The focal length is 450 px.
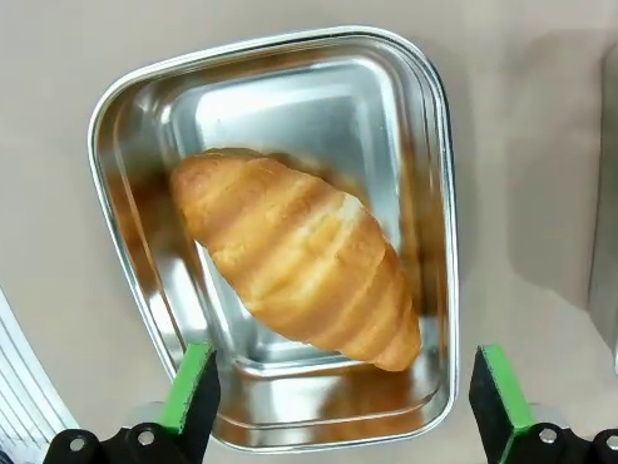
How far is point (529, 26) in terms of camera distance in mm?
175

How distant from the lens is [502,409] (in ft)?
0.324

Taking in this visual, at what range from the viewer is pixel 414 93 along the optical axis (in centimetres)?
16.1

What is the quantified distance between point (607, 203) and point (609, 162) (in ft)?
0.071

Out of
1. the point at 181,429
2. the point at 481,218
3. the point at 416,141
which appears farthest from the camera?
the point at 481,218

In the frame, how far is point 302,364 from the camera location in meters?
0.251

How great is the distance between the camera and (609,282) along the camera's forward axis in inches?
7.63

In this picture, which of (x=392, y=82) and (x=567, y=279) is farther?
(x=567, y=279)

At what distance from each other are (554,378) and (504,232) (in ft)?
0.394

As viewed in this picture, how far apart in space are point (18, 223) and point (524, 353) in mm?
313

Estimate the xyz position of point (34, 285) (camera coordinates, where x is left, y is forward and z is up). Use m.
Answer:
(0.172, 0.247, -0.033)

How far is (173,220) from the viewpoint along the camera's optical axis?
0.684ft

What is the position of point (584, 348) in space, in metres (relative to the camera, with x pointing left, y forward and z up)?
(-0.175, 0.247, -0.075)

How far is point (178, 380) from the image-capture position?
11.7 cm

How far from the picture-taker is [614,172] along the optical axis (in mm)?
179

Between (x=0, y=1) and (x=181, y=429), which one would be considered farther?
(x=0, y=1)

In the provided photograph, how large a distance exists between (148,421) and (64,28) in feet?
0.615

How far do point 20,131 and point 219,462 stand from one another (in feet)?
0.846

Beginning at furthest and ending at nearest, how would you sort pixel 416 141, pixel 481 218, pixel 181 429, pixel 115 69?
pixel 481 218 → pixel 115 69 → pixel 416 141 → pixel 181 429

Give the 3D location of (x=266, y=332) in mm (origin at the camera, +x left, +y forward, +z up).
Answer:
(24, 245, -55)

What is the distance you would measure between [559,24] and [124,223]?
209 mm

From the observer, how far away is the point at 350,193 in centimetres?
21.1
